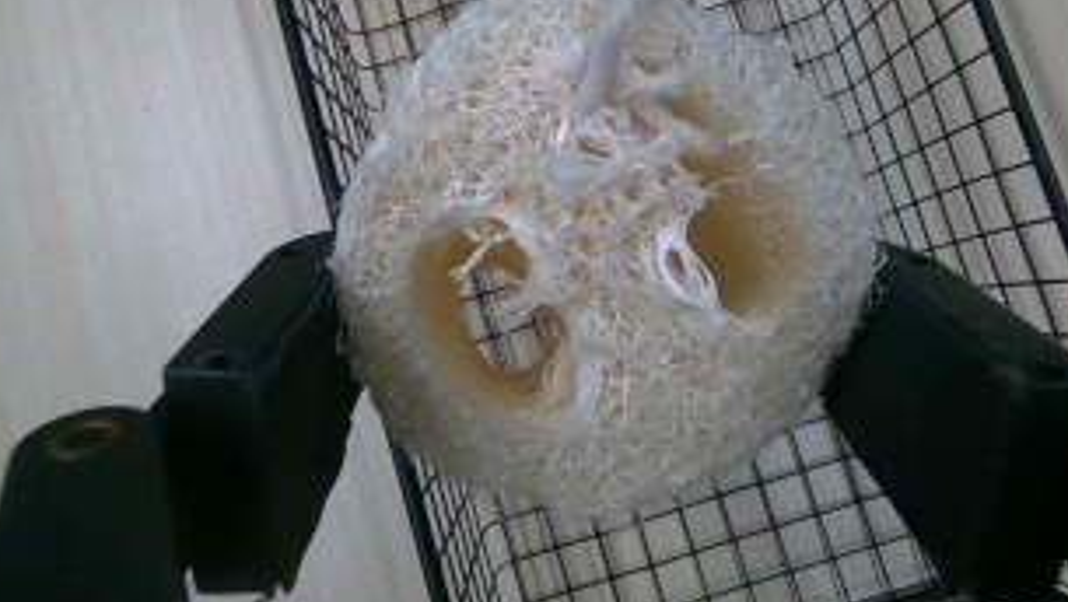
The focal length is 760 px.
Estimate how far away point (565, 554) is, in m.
0.23
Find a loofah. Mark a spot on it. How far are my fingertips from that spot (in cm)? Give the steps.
Where the fingertips would meet: at (577, 268), depth ≈ 11.2 cm
Loofah: at (607, 169), depth ≈ 7.1 cm
Forward = object depth − fingertip depth = 7.1 − 11.2 = -4.1 cm
Right of the fingertips ≈ 0.0 cm
Down from the fingertips ≈ -1.2 cm
Distance = √(forward² + right² + down²) = √((-4.1)² + 0.0² + (-1.2)²) = 4.3 cm
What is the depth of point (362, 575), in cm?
22.6
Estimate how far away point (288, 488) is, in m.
0.07
